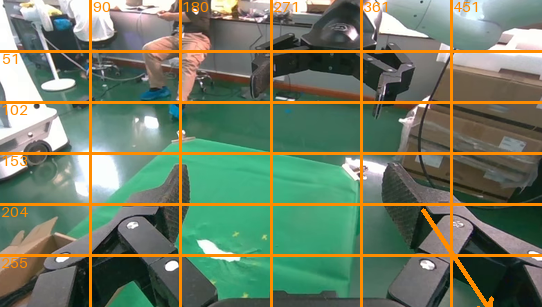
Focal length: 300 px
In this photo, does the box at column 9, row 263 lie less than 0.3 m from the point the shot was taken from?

No.

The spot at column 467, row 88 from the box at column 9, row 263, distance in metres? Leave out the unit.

2.02

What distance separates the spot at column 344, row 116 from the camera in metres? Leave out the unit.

2.91

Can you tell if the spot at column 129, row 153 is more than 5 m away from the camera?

No.

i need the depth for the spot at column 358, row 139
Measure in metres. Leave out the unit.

2.54

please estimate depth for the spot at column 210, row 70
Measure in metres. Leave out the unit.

3.61

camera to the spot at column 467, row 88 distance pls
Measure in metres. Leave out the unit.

1.68

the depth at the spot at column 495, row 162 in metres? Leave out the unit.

1.74

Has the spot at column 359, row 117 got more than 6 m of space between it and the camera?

No.

